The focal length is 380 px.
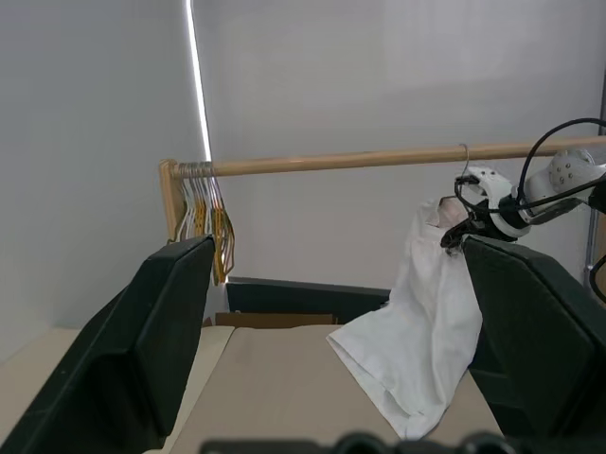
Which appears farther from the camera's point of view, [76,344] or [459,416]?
[459,416]

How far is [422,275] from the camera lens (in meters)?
0.591

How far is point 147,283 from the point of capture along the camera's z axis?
2.81 inches

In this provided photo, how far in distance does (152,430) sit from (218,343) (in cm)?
65.7

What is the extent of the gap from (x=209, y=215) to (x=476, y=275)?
0.648 meters

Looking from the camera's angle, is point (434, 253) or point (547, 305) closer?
point (547, 305)

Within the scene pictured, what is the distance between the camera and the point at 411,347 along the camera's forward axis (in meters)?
0.587

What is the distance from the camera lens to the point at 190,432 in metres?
0.479

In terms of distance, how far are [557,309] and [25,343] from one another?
0.875 metres

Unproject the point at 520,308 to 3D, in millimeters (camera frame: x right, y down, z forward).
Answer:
(47, 17, 77)

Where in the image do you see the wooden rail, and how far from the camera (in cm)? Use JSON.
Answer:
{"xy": [359, 161], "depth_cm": 63.6}

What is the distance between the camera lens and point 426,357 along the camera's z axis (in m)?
0.559

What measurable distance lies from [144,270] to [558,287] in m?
0.081

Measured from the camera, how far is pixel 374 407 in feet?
1.628

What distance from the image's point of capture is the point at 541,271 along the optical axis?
7.3cm

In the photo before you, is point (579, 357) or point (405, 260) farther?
point (405, 260)

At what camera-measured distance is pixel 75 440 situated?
0.055 meters

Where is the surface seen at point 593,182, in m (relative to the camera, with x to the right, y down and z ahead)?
(0.293, -0.047, 0.362)
